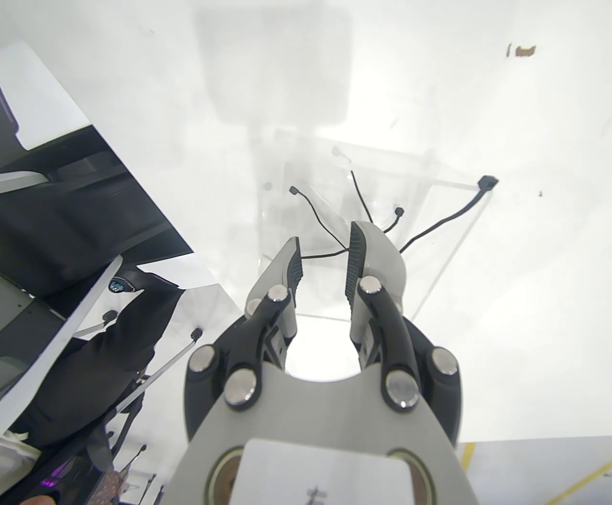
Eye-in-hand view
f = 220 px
What's the range from the camera to pixel (565, 82) in m?
~0.098 m.
For this image, is pixel (73, 192) less than 0.16 m away from the camera?
Nope.
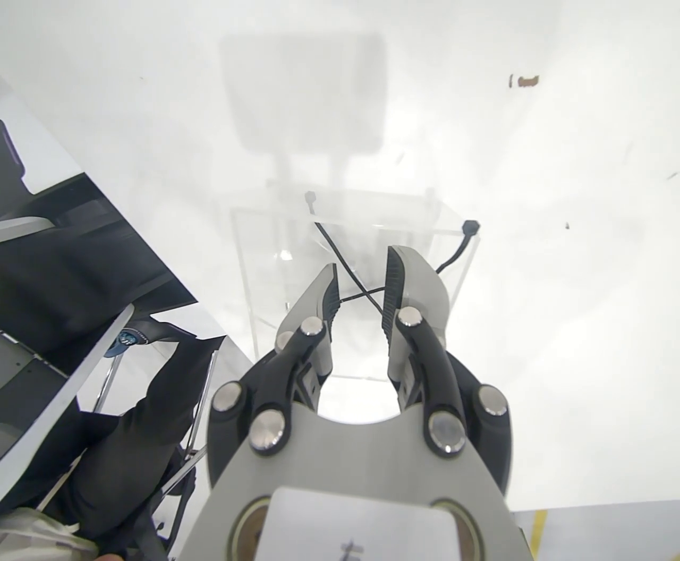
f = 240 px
What's the range from the camera to pixel (186, 306) in m?
~0.565 m.
For this image, is pixel (176, 314) less than 0.27 m away from the camera?
Nope.
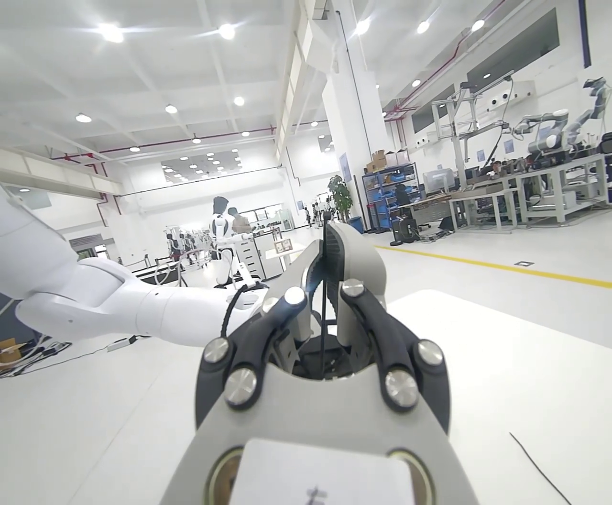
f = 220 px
What's the range from the camera to pixel (463, 13) in m?
~4.580 m.
For this image, is pixel (127, 100) less than 2 m away from the camera?
Nope.
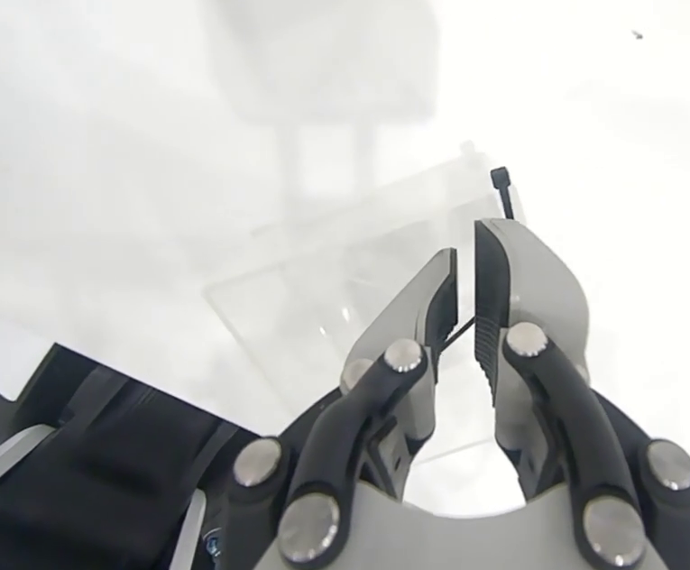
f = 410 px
What's the range from the camera to pixel (515, 120) in m?
~0.127 m.
For this image, is pixel (136, 4) less than 0.2 m away from the camera?
Yep.
